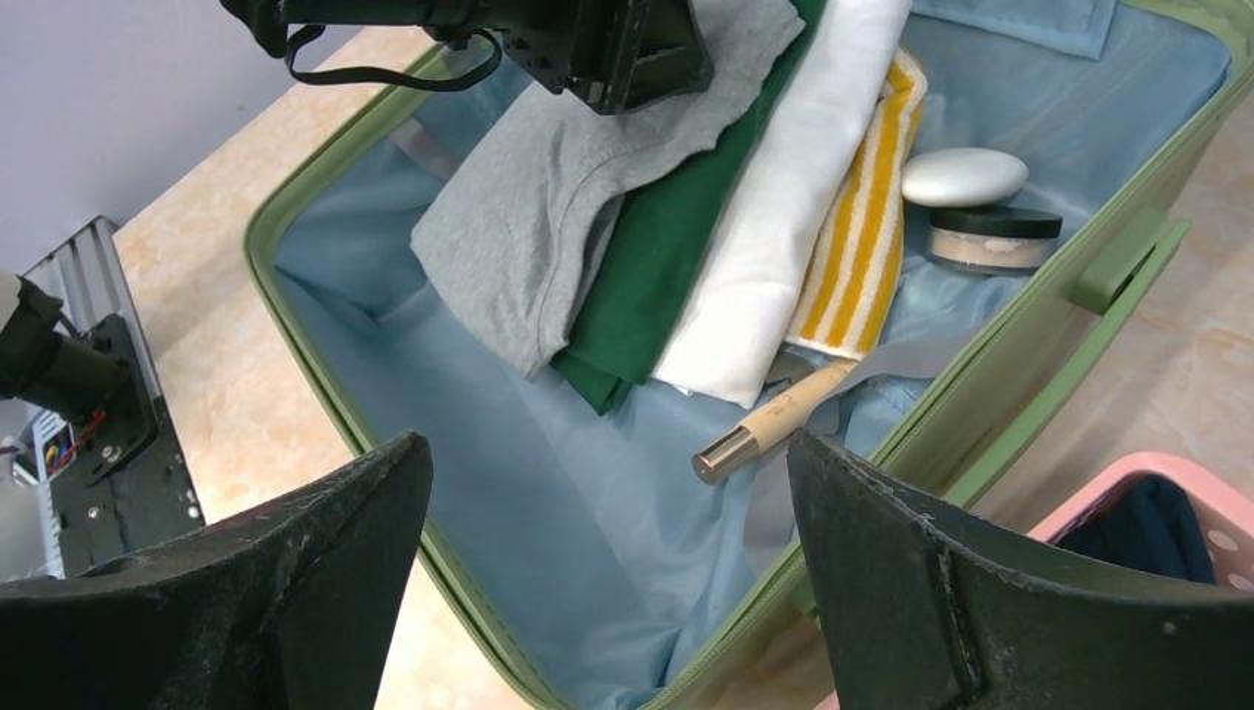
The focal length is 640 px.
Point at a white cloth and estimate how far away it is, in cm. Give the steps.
Pixel: (743, 302)
Edges: (744, 172), (828, 209)
Size in pixels = sqrt((828 - 744)^2 + (209 - 172)^2) = 92 px
Real size: about 4.9 cm
Distance from the camera = focal length * real size / size in pixels = 640 * 4.9 / 92 = 34.1 cm
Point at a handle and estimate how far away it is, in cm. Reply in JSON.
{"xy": [1117, 280], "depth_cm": 25.2}
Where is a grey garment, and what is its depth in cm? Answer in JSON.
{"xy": [507, 228], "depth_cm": 38.2}
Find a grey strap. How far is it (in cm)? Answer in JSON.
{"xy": [907, 358], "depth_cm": 30.3}
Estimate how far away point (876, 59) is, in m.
0.323
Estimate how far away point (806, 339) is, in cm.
35.4
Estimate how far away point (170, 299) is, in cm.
63.7
